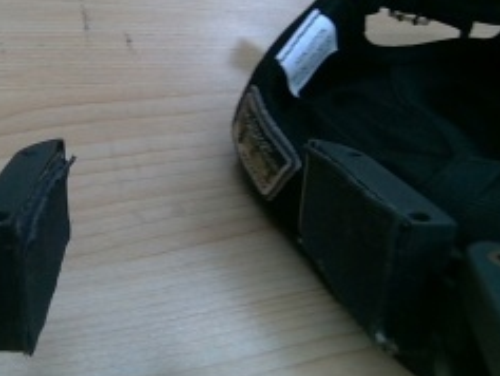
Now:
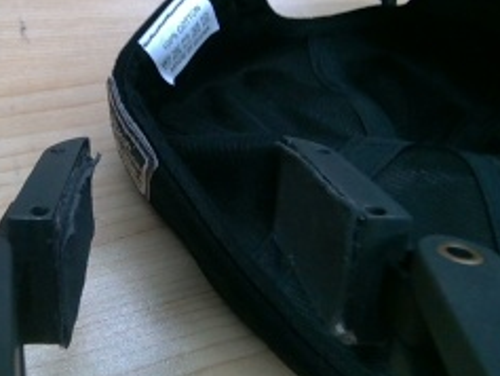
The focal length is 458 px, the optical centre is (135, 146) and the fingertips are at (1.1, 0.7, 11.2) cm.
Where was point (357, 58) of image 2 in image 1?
[435, 85]
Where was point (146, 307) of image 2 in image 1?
[260, 300]
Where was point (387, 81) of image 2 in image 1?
[468, 107]
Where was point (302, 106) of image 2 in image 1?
[388, 125]
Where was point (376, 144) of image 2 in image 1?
[481, 163]
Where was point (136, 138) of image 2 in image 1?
[278, 141]
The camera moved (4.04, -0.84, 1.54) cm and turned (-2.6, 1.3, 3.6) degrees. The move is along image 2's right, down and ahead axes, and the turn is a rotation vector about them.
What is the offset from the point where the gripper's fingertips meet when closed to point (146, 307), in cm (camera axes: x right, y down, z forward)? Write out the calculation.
In image 1: (260, 300)
Lens distortion: small
Corrected for the turn = (260, 300) rotated by (2.6, -1.3, -3.6) degrees = (256, 269)
Parallax in x = 256 − 146 = 110 px
Pixels from centre = 256 − 135 = 121 px
Depth = (focal length × move right − pixels from centre × move ahead) / parallax = (458 × 4.04 − 121 × 1.54) / 110 = (1850.32 − 186.34) / 110 = 1663.98 / 110 = 15.1 cm
Right of the camera = (x − centre x) × depth / focal length = (146 − 135) × 15.1 / 458 = 0.4 cm
Down from the camera = (y − centre y) × depth / focal length = (307 − 146) × 15.1 / 458 = 5.3 cm
From the fingertips = (right, down, depth) − fingertips = (0.4, 5.3, 15.1) − (1.1, 0.7, 11.2) = (-0.7, 4.6, 3.9) cm
Between the fingers? no
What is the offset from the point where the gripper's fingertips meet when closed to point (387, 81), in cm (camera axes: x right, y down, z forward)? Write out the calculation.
In image 1: (468, 107)
Lens distortion: small
Corrected for the turn = (468, 107) rotated by (2.6, -1.3, -3.6) degrees = (451, 66)
Parallax in x = 451 − 387 = 64 px
Pixels from centre = 451 − 135 = 316 px
Depth = (focal length × move right − pixels from centre × move ahead) / parallax = (458 × 4.04 − 316 × 1.54) / 64 = (1850.32 − 486.64) / 64 = 1363.68 / 64 = 21.3 cm
Right of the camera ≈ 11.9 cm
Down from the camera ≈ -3.1 cm
From the fingertips = (right, down, depth) − fingertips = (11.9, -3.1, 21.3) − (1.1, 0.7, 11.2) = (10.8, -3.8, 10.1) cm
Between the fingers? no
